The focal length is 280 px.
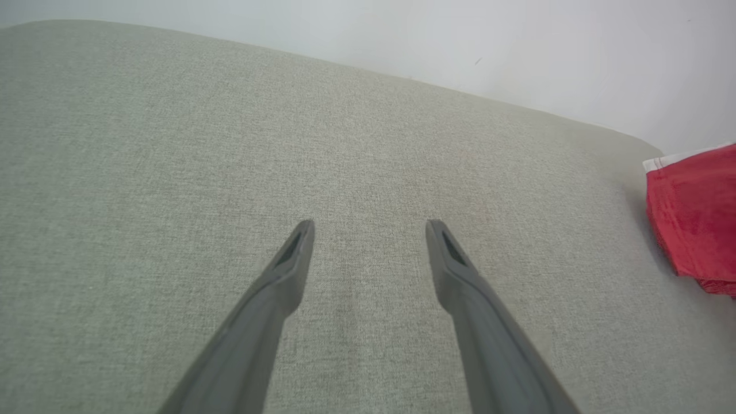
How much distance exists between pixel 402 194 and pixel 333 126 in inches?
3.47

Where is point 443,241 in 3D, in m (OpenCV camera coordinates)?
(0.024, 0.014, 0.089)

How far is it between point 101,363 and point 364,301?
0.126 meters

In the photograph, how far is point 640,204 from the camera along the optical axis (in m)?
0.317

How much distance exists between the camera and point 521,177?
0.273m

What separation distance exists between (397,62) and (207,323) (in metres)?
0.511

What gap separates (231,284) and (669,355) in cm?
32.8

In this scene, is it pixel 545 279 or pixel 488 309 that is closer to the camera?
pixel 488 309

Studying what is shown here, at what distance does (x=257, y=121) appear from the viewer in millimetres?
228

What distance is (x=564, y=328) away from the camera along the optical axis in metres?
0.189

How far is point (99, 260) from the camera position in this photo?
140 mm

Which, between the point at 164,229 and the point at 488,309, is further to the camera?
the point at 164,229

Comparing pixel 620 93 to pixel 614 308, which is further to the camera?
pixel 620 93

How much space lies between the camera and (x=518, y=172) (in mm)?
279

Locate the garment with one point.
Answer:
(696, 218)

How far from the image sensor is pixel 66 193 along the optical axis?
156mm

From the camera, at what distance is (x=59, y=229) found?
0.144 metres

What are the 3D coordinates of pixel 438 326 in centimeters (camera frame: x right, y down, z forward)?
(4.3, 7.7, 16.5)
